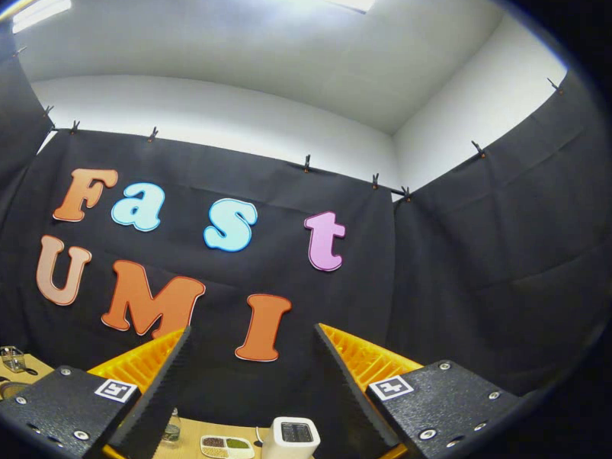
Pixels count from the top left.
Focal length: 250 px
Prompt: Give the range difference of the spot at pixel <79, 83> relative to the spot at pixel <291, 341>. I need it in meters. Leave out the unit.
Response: 0.72

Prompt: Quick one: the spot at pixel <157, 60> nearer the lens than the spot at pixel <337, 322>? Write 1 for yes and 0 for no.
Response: 0

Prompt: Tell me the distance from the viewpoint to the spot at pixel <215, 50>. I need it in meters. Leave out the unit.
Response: 1.93

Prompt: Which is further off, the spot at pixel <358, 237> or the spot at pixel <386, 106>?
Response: spot at pixel <386, 106>

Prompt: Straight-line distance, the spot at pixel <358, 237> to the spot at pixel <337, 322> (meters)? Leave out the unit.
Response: 0.43

